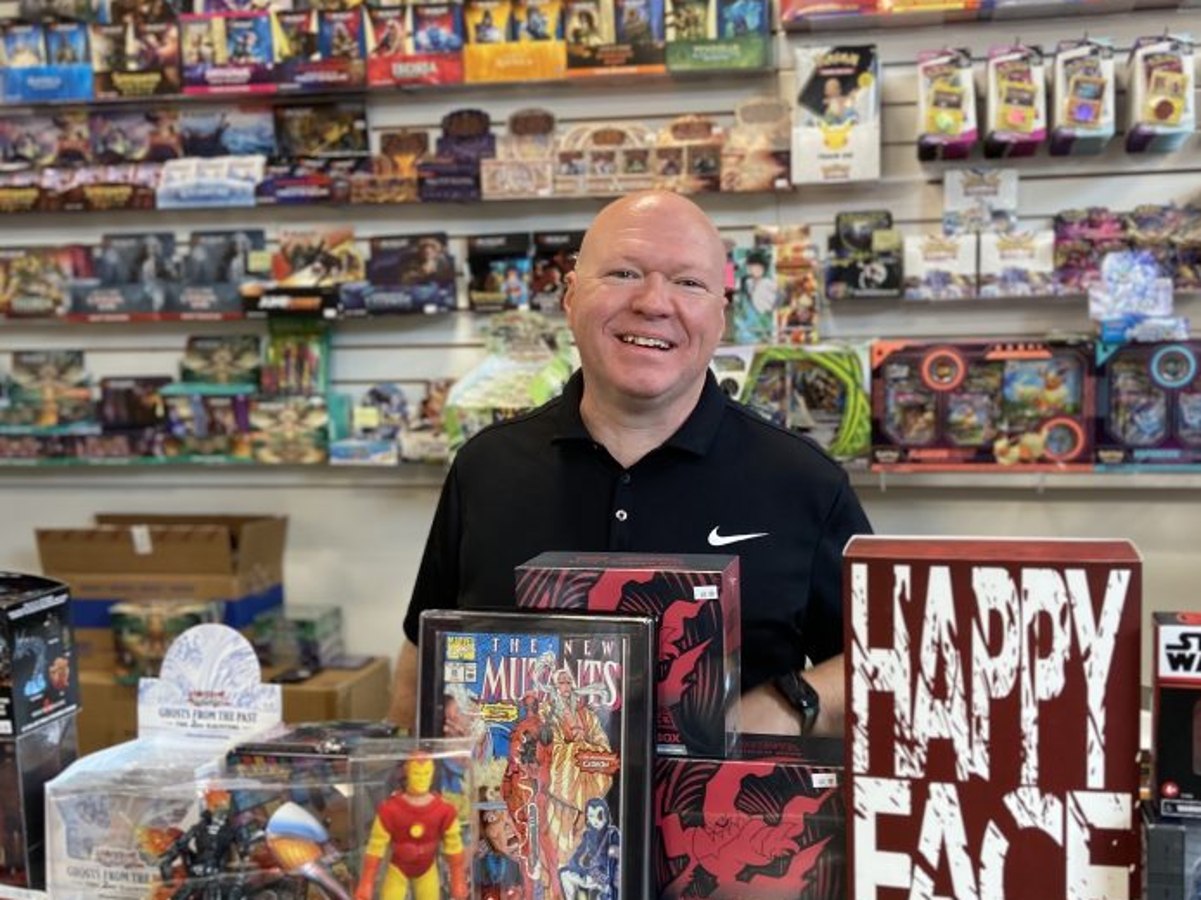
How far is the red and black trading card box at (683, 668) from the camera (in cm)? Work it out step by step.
Endpoints: (515, 600), (739, 600)
Actual size ≈ 21.9 cm
Size in the image = 739 - 515 = 224 px
Focal length ≈ 1260 px
Distance = focal length × actual size / size in the image = 1260 × 21.9 / 224 = 123.2 cm
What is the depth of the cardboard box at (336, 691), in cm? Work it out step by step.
Endpoints: (281, 694), (390, 690)
Actual size ≈ 30.7 cm
Size in the image = √((390 - 281)² + (694 - 690)²) = 109 px
Distance = focal length × actual size / size in the image = 1260 × 30.7 / 109 = 354.9 cm
